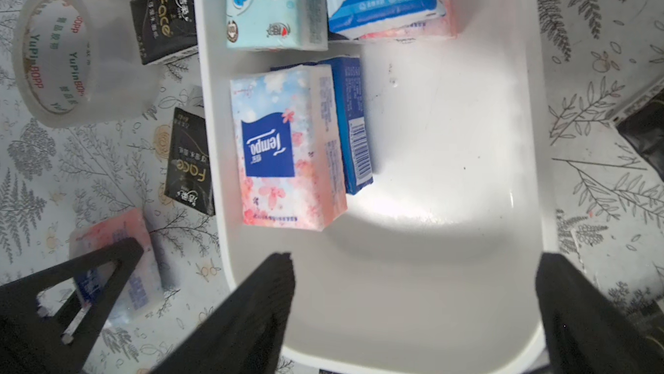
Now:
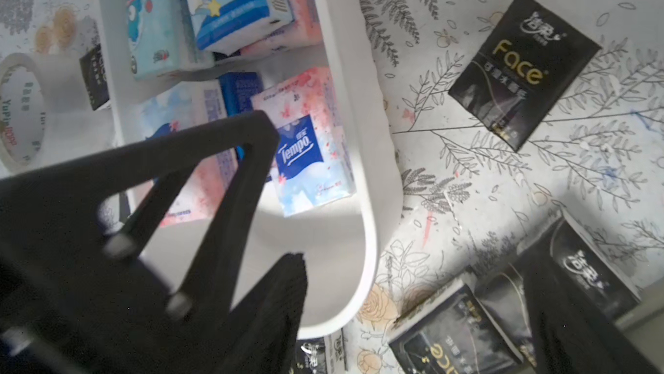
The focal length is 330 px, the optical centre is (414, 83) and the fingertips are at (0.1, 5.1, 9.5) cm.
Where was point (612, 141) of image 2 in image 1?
out of view
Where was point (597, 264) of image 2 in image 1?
out of view
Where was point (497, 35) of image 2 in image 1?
out of view
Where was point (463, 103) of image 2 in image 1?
[636, 146]
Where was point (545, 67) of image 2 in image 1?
out of view
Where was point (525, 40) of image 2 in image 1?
out of view
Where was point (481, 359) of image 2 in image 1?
out of view
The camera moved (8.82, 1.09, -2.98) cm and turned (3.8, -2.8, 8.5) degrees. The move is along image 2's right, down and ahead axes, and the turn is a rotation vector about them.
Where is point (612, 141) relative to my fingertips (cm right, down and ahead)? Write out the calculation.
Match in image 1: out of view, so can't triangulate
Estimated depth ≈ 17.2 cm
Right of the camera ≈ 10.3 cm
Down from the camera ≈ 2.8 cm
Offset = (right, down, depth) − fingertips = (10.3, 2.8, 17.2) − (0.1, 5.1, 9.5) = (10.2, -2.3, 7.7) cm
Would the fingertips close on that exact spot? no
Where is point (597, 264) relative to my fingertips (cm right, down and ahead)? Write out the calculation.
Match in image 1: out of view, so can't triangulate
Estimated depth ≈ 15.5 cm
Right of the camera ≈ 8.6 cm
Down from the camera ≈ 7.9 cm
Offset = (right, down, depth) − fingertips = (8.6, 7.9, 15.5) − (0.1, 5.1, 9.5) = (8.5, 2.8, 6.0) cm
Would the fingertips close on that exact spot? no
